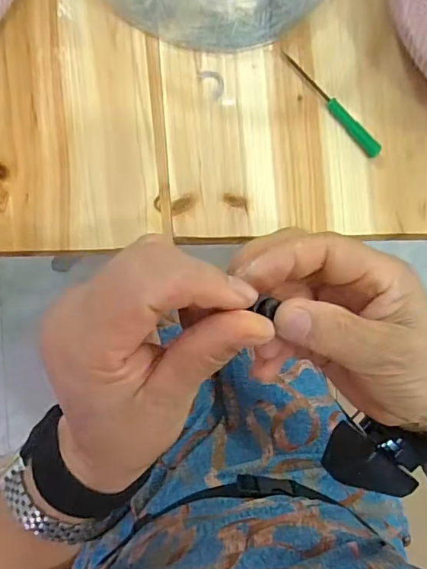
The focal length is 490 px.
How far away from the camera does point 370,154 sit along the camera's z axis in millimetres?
363

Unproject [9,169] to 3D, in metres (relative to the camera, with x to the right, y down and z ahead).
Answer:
(-0.127, -0.068, 0.362)

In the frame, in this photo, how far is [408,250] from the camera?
119.1cm

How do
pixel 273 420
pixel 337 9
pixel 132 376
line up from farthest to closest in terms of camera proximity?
pixel 273 420
pixel 337 9
pixel 132 376

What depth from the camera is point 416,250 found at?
1220 mm

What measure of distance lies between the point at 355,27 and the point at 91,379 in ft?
1.103

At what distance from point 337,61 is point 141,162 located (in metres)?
0.162

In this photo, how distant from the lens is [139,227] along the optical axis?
353 mm

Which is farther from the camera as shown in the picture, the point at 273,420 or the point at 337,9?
the point at 273,420

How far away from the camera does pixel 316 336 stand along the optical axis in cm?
19.9

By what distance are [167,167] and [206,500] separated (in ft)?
0.872

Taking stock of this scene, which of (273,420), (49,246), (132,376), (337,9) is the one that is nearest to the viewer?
(132,376)

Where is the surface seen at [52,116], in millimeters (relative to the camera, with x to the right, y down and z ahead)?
(-101, -104, 371)

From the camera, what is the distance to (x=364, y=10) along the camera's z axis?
15.54 inches

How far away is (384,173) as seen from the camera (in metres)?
0.363

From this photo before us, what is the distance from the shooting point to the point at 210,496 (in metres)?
0.406

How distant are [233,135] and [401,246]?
930 millimetres

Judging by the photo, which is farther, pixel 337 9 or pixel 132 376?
pixel 337 9

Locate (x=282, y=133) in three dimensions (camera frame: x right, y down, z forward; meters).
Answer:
(0.053, -0.103, 0.369)

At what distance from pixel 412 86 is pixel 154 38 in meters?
0.187

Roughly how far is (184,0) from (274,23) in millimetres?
62

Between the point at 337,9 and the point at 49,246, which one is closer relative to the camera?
the point at 49,246

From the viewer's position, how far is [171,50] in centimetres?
38.4
